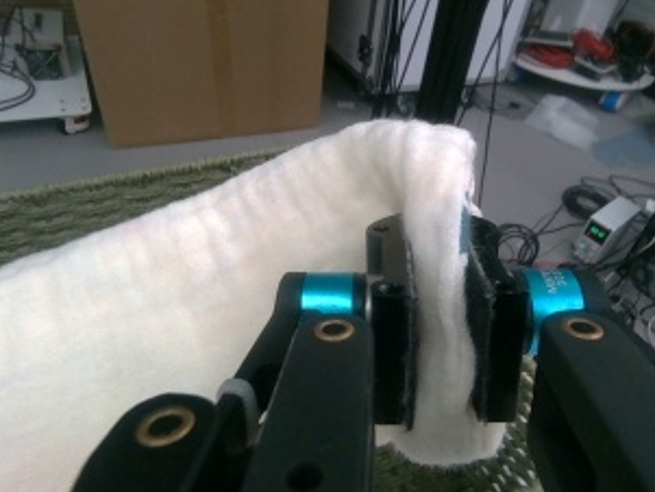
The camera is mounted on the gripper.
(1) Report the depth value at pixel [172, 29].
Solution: The estimated depth of pixel [172, 29] from the camera is 60.4 inches.
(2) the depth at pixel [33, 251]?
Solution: In this image, the depth of pixel [33, 251] is roughly 11.9 inches.
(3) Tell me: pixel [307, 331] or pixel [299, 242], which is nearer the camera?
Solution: Between pixel [307, 331] and pixel [299, 242], the one that comes first in depth is pixel [307, 331].
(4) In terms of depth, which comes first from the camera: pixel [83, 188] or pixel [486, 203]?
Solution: Of pixel [83, 188] and pixel [486, 203], the lower depth value goes to pixel [83, 188].
